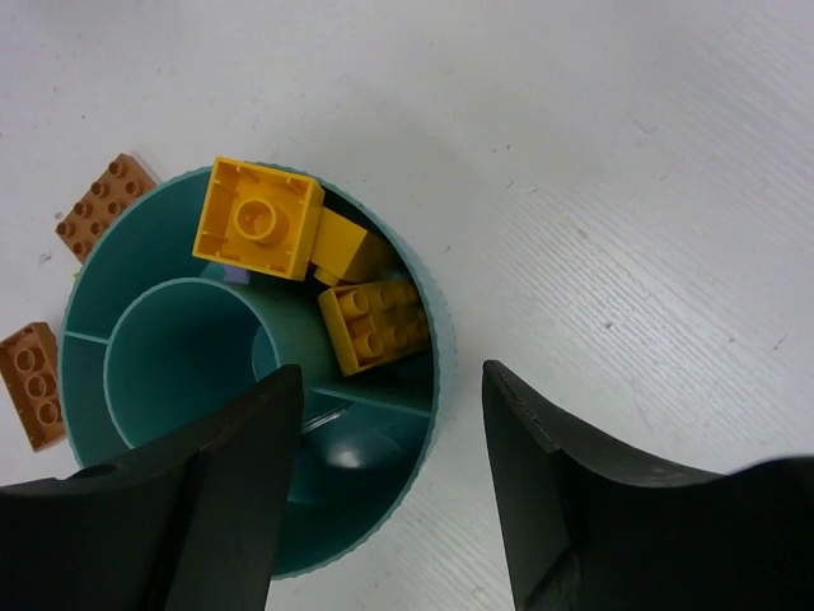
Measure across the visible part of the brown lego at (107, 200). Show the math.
True size ≈ 6.5 cm
Endpoints: (66, 245), (140, 166)
Size in pixels = sqrt((140 - 66)^2 + (245 - 166)^2) = 108 px
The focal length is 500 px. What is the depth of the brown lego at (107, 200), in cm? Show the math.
Depth = focal length * true size / size in pixels = 500 * 6.5 / 108 = 30.1 cm
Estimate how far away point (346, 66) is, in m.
0.272
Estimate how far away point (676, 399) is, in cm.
23.7
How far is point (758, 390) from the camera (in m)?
0.231
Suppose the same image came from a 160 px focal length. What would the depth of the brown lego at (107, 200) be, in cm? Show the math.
Depth = focal length * true size / size in pixels = 160 * 6.5 / 108 = 9.6 cm
